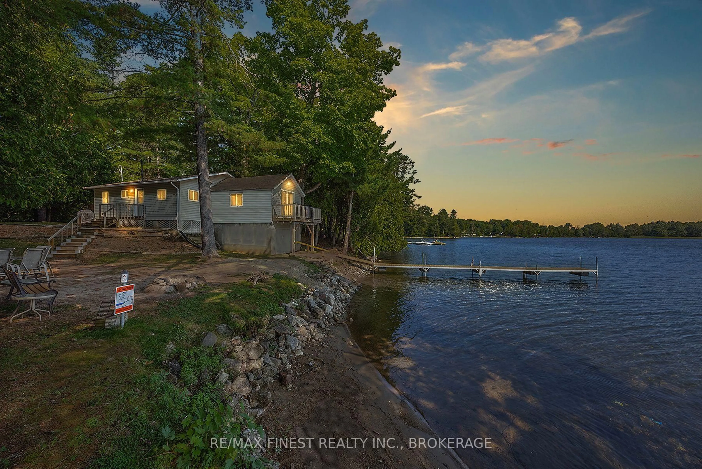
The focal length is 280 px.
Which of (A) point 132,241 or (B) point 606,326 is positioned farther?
(A) point 132,241

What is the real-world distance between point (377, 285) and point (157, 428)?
2073 centimetres

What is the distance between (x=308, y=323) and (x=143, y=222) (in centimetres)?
2245

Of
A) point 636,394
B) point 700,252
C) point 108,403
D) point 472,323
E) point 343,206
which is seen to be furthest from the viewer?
point 700,252

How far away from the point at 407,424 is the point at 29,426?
6834 mm

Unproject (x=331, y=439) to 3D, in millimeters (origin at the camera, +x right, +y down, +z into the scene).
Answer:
(-411, 4395, 6047)

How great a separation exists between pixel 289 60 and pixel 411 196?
44912 millimetres

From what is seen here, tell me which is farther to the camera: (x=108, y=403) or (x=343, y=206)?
(x=343, y=206)

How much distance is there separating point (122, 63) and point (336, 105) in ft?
50.0

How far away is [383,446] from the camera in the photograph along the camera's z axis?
6055 millimetres

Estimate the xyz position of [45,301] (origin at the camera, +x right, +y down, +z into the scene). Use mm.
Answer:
(-8311, 1814, 7656)

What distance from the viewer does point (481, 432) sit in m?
6.90

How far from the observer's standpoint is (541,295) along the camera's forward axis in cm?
2278

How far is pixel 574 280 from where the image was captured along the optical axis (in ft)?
99.9

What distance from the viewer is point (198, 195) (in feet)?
86.6

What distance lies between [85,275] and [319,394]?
12150mm

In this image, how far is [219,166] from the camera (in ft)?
110

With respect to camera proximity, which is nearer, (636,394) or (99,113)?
(636,394)

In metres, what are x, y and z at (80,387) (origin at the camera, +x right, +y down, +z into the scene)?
(-4.40, 2.48, 4.57)

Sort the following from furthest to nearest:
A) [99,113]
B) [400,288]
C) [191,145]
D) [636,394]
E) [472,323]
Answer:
[400,288], [191,145], [472,323], [99,113], [636,394]

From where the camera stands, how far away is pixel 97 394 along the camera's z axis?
448 cm

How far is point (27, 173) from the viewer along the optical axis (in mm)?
8945

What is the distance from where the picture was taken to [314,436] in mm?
6027
